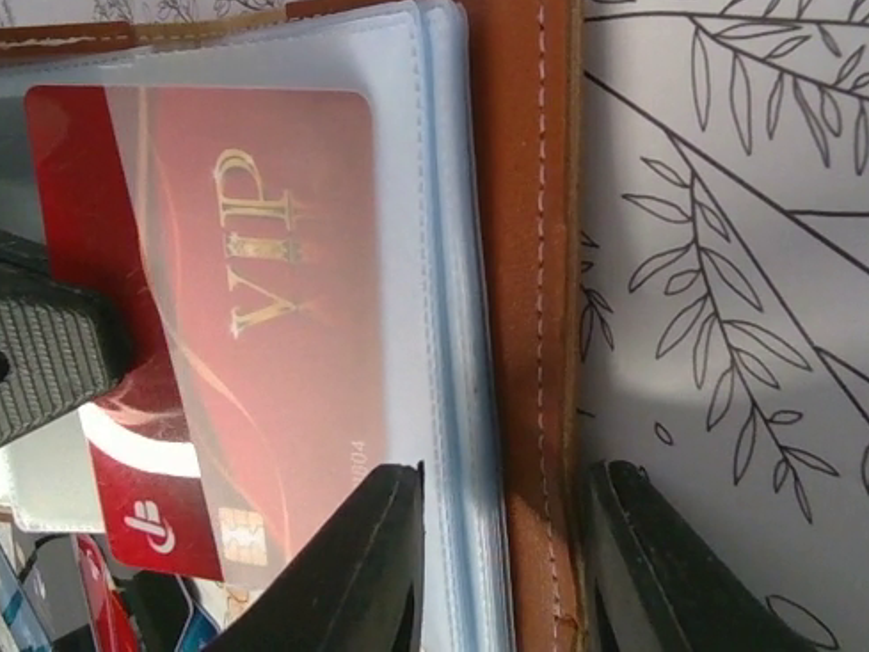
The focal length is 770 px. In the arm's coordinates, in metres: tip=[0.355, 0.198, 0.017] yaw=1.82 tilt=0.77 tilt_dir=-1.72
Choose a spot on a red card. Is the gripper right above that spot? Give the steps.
Red card: at (258, 279)
Going straight down, the gripper lands at: (526, 496)
Error right in the picture ≈ -0.039 m
Error up in the picture ≈ 0.025 m
Picture right, in the arm's axes = (cos(yaw), sin(yaw)) = (cos(1.82), sin(1.82)) = (-0.247, 0.969)
Picture up, in the arm's axes = (-sin(yaw), cos(yaw)) = (-0.969, -0.247)
Move = error right × picture right + error up × picture up = -0.039 × (-0.247, 0.969) + 0.025 × (-0.969, -0.247) = (-0.015, -0.044) m
Goal = tip + move = (0.355, 0.198) + (-0.015, -0.044) = (0.340, 0.154) m
Distance to move = √((-0.015)² + (-0.044)²) = 0.046 m
Lined up (within 0.02 m)? 0.046 ≥ 0.02, so no
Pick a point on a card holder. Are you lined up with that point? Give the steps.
Card holder: at (544, 153)
Going straight down, the gripper lands at: (526, 496)
Error right in the picture ≈ 0.003 m
Error up in the picture ≈ 0.044 m
Picture right, in the arm's axes = (cos(yaw), sin(yaw)) = (cos(1.82), sin(1.82)) = (-0.247, 0.969)
Picture up, in the arm's axes = (-sin(yaw), cos(yaw)) = (-0.969, -0.247)
Move = error right × picture right + error up × picture up = 0.003 × (-0.247, 0.969) + 0.044 × (-0.969, -0.247) = (-0.043, -0.008) m
Goal = tip + move = (0.355, 0.198) + (-0.043, -0.008) = (0.312, 0.190) m
Distance to move = √((-0.043)² + (-0.008)²) = 0.044 m
Lined up (within 0.02 m)? 0.044 ≥ 0.02, so no
